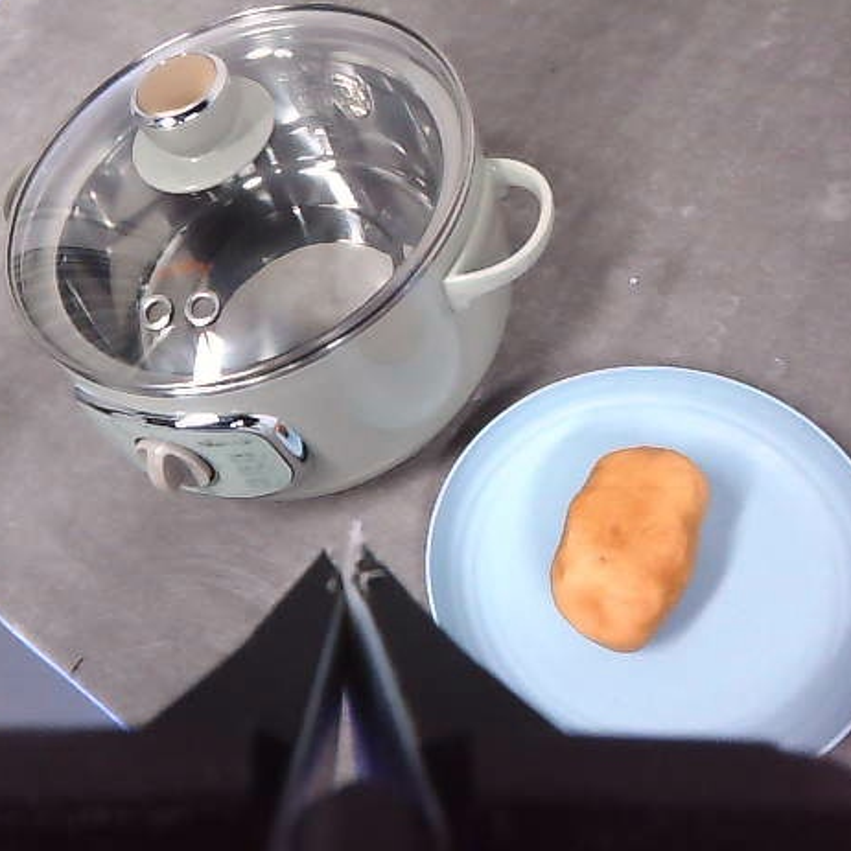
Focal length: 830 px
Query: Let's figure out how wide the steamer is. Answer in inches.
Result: Maybe 9.1 in.
